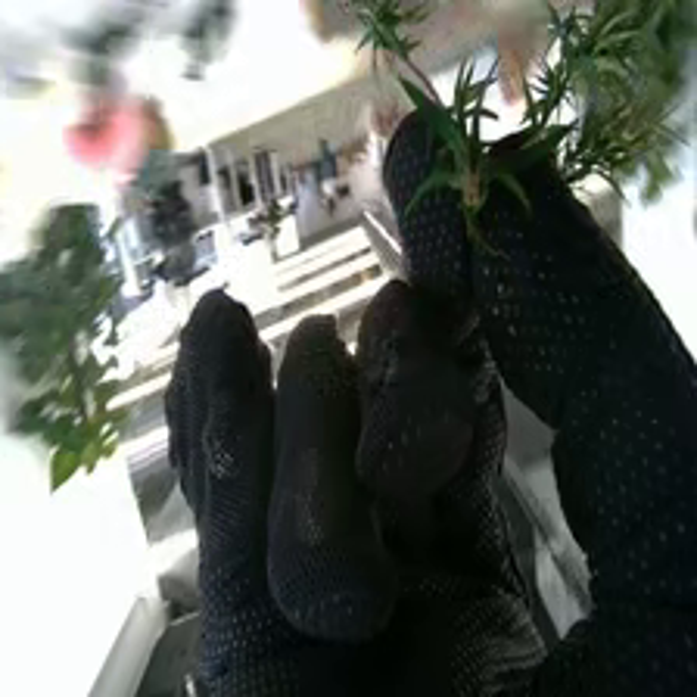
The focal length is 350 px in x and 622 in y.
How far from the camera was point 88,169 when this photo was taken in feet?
0.71

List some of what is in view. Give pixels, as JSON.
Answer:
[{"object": "leafy stem", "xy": [54, 312]}]

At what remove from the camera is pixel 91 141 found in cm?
21.5
